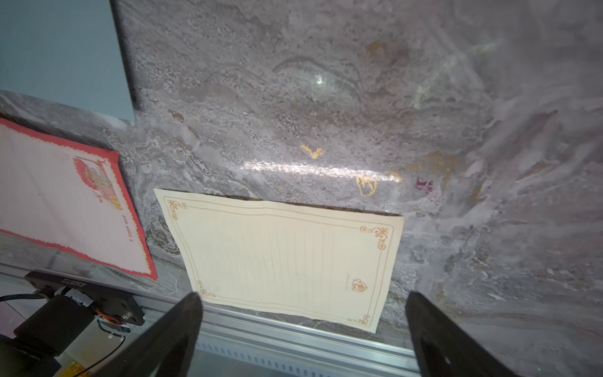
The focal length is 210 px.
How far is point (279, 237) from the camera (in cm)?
18.5
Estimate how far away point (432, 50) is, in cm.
10.1
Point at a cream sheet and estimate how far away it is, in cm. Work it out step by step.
Position in the image: (273, 257)
Edge pixels: (180, 250), (391, 275)
Size in the image = √((391 - 180)² + (275 - 250)²) = 212 px
True size ≈ 20.9 cm
Depth = focal length × true size / size in the image = 210 × 20.9 / 212 = 20.7 cm
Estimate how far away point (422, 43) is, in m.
0.101
